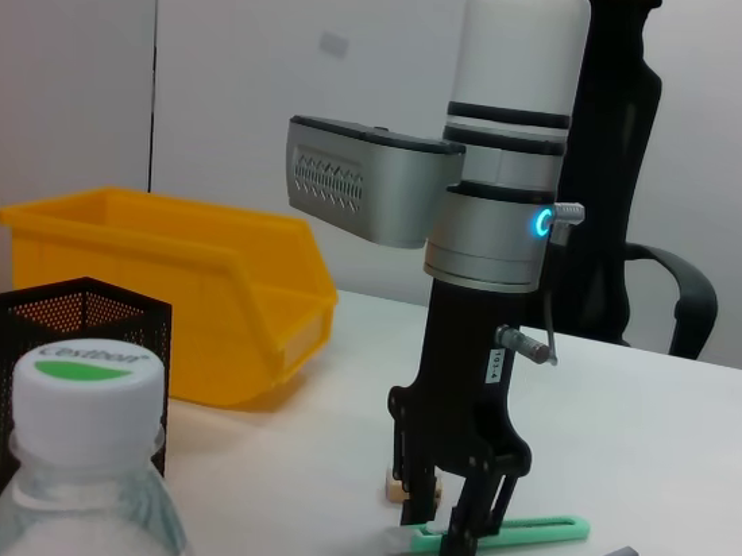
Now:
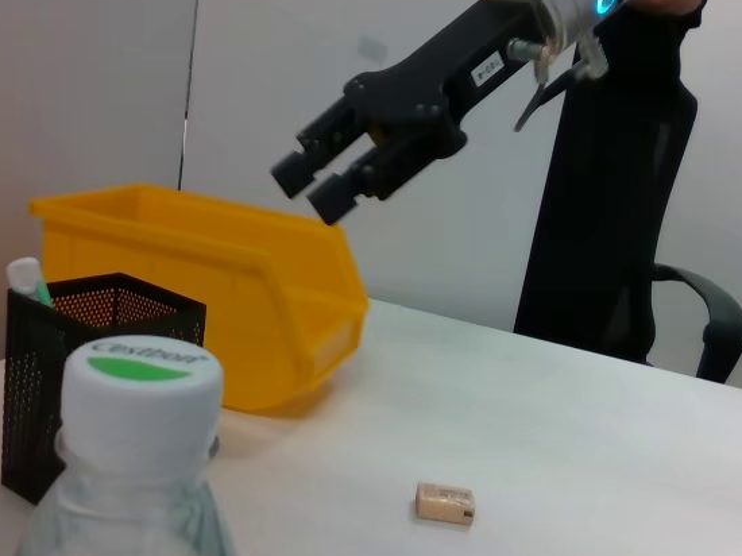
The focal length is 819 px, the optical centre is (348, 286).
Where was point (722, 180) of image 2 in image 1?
[690, 158]
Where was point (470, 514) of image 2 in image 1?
[438, 496]
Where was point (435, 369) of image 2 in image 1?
[405, 357]
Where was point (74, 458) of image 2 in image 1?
[28, 455]
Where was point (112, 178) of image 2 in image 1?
[80, 183]
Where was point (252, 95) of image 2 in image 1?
[217, 94]
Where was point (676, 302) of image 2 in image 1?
[649, 280]
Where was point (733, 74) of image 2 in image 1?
[697, 53]
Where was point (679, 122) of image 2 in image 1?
[644, 102]
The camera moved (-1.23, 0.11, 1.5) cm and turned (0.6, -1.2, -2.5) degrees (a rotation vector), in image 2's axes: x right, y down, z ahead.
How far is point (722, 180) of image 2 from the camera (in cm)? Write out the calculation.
Match in image 1: (690, 158)
Lens distortion: small
Without the rotation = (690, 158) rotated by (-0.6, 1.2, 2.5) degrees = (715, 181)
Parallax in x = 715 − 722 = -7 px, too small to triangulate
Depth ≈ 235.8 cm
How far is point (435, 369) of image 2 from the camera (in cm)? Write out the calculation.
Match in image 1: (405, 357)
Lens distortion: small
Without the rotation = (405, 357) rotated by (-0.6, 1.2, 2.5) degrees = (419, 369)
Parallax in x = 419 − 435 = -16 px
Pixels from centre = 419 − 348 = 71 px
Depth = (focal length × move right − pixels from centre × move ahead) ÷ parallax = (819 × (-1.23) − 71 × 1.5) ÷ (-16) = (-1007.37 − 106.5) ÷ (-16) = -1113.87 ÷ (-16) = 69.6 cm
